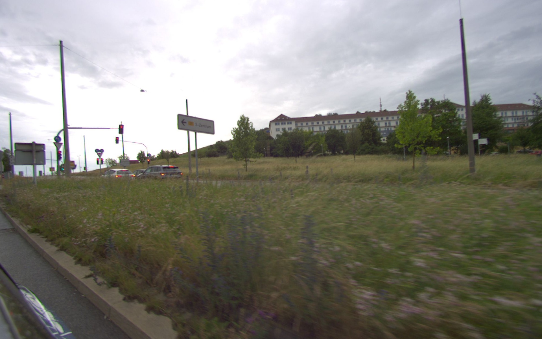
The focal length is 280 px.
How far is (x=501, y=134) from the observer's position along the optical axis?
50.3 metres

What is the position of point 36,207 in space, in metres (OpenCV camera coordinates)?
(-6.75, 1.11, 8.26)

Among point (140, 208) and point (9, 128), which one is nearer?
point (140, 208)

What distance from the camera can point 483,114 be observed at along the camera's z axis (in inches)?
2001

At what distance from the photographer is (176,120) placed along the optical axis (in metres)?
10.6

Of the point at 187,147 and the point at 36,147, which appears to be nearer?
the point at 36,147

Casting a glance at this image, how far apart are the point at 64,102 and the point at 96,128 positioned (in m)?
5.59

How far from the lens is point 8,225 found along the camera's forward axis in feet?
26.8

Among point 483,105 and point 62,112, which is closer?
point 62,112

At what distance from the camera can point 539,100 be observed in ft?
163

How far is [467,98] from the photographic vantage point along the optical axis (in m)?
18.8

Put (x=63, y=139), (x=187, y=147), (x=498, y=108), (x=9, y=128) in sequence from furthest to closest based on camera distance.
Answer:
(x=498, y=108)
(x=9, y=128)
(x=187, y=147)
(x=63, y=139)

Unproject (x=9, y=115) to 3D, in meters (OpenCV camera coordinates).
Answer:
(-45.23, -9.04, 49.57)

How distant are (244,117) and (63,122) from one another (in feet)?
67.0

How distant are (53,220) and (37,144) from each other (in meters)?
11.1

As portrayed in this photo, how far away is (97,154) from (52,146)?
15.1 m

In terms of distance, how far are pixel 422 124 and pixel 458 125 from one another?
35301 mm

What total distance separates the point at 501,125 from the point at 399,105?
1560 inches

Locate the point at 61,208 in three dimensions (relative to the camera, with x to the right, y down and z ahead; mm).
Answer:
(-5353, 1002, 7345)

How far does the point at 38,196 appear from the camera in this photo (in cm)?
953

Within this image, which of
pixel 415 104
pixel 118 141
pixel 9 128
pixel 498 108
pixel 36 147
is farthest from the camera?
pixel 498 108

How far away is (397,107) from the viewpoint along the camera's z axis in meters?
24.7

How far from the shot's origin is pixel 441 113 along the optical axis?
5200 centimetres
